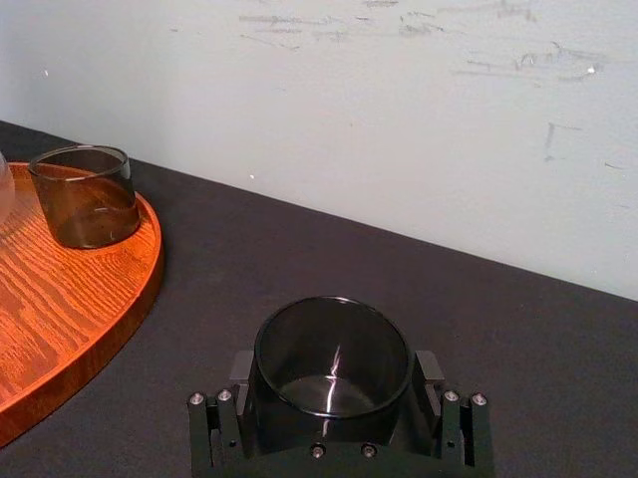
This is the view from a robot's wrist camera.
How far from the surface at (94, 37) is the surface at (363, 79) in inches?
Straight line: 12.2 in.
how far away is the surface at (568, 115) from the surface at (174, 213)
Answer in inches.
About 13.1 in apart.
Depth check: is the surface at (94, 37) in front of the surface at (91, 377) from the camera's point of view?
No.
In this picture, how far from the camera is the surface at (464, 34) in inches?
Depth: 11.0 in.
